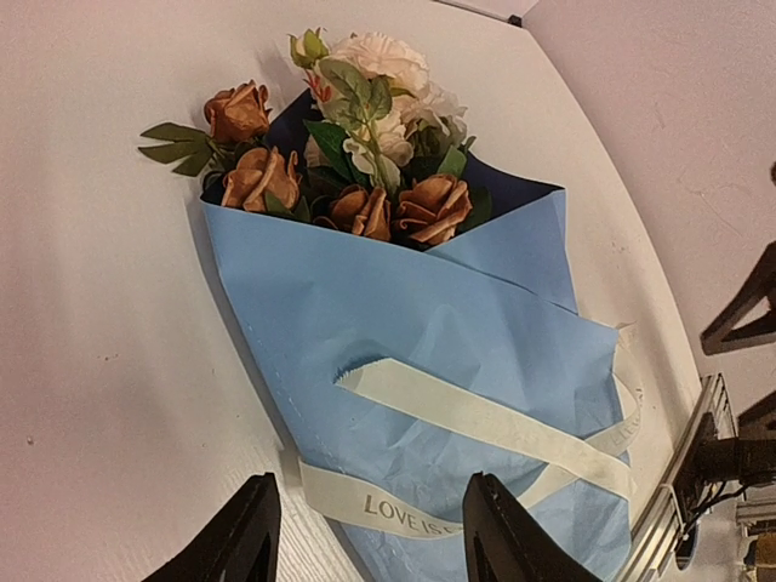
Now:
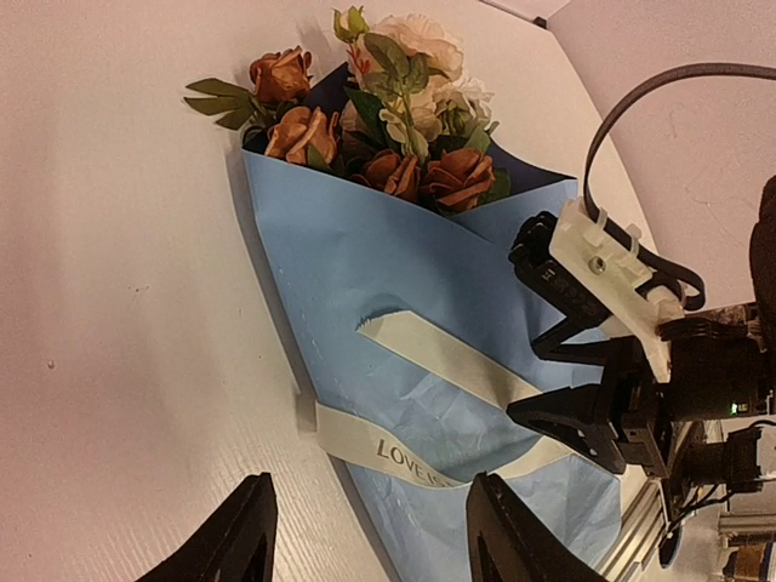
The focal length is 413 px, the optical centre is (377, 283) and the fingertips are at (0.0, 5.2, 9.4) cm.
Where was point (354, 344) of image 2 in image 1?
[334, 398]
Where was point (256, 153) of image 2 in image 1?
[213, 204]
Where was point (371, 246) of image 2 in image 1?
[343, 293]
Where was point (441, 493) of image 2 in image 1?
[438, 541]
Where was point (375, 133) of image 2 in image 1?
[340, 168]
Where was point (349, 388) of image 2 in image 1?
[332, 444]
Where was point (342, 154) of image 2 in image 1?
[305, 195]
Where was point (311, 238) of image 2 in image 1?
[278, 290]
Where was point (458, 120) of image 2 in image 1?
[432, 138]
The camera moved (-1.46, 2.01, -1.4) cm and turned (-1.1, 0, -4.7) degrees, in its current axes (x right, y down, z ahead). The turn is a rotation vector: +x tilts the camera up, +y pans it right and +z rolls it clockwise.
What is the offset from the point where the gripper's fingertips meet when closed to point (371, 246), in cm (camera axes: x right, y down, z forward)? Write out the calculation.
Same point in image 1: (343, 293)
Lens distortion: small
With the camera's turn undone = (343, 293) rotated by (1.1, 0, 4.7) degrees = (343, 282)
Disparity in y = 282 - 246 = 36 px
Pixels from centre = 282 - 283 = -1 px
Depth = (focal length · move down - pixels from centre · move ahead) / disparity = (413 · 2.01 - (-1) · (-1.4)) / 36 = (830.13 - 1.4) / 36 = 828.73 / 36 = 23.0 cm
Right of the camera = (x - centre x) · depth / focal length = (371 - 377) · 23.0 / 413 = -0.3 cm
Down from the camera = (y - centre y) · depth / focal length = (246 - 283) · 23.0 / 413 = -2.1 cm
From the fingertips = (right, down, depth) - fingertips = (-0.3, -2.1, 23.0) - (0.0, 5.2, 9.4) = (-0.3, -7.3, 13.6) cm
Between the fingers? no
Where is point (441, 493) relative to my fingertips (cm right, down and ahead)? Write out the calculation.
Same point in image 1: (438, 541)
Lens distortion: too large to triangulate
Depth ≈ 21.6 cm
Right of the camera ≈ 3.7 cm
Down from the camera ≈ 12.1 cm
From the fingertips = (right, down, depth) - fingertips = (3.7, 12.1, 21.6) - (0.0, 5.2, 9.4) = (3.7, 6.9, 12.2) cm
Between the fingers? no
